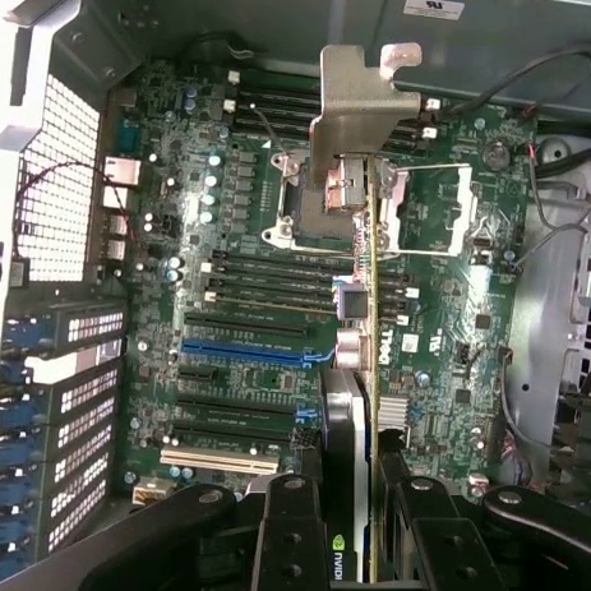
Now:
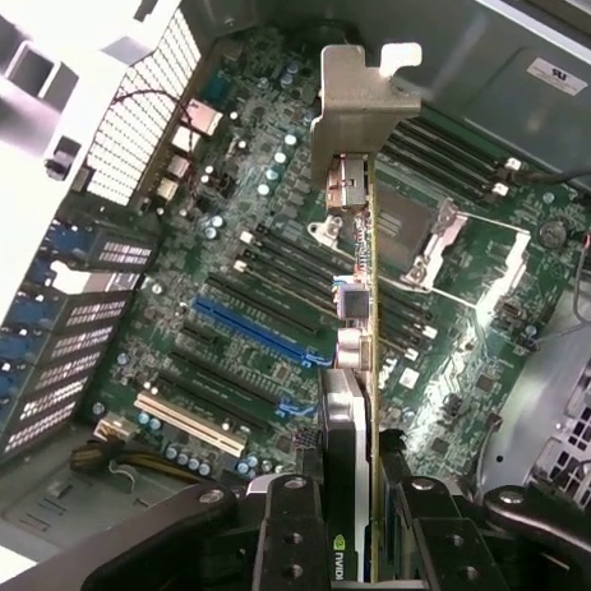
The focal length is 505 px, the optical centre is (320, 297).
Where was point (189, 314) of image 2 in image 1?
[181, 359]
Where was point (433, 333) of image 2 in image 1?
[416, 293]
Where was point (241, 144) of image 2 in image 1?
[170, 182]
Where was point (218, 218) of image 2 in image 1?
[175, 259]
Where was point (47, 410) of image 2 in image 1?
[78, 497]
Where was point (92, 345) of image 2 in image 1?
[99, 421]
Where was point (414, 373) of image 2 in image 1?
[413, 336]
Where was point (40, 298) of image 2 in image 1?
[26, 397]
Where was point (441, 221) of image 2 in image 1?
[384, 184]
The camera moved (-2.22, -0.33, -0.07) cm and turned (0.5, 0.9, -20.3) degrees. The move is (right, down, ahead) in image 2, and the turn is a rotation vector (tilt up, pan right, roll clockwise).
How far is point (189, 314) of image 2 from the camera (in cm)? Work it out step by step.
Match in image 1: (181, 359)
Lens distortion: small
Without the rotation = (181, 359) rotated by (-0.5, -0.9, 20.3) degrees = (159, 310)
Shift in x = 159 - 189 = -30 px
Pixels from centre = 159 - 320 = -161 px
Depth = (focal length * move right - pixels from centre * move ahead) / shift = (505 * (-2.22) - (-161) * (-0.07)) / (-30) = (-1121.1 - 11.27) / (-30) = -1132.37 / (-30) = 37.7 cm
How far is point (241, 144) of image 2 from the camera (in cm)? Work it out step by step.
Match in image 1: (170, 182)
Lens distortion: small
Without the rotation = (170, 182) rotated by (-0.5, -0.9, 20.3) degrees = (210, 140)
Shift in x = 210 - 241 = -31 px
Pixels from centre = 210 - 320 = -110 px
Depth = (focal length * move right - pixels from centre * move ahead) / shift = (505 * (-2.22) - (-110) * (-0.07)) / (-31) = (-1121.1 - 7.7) / (-31) = -1128.8 / (-31) = 36.4 cm
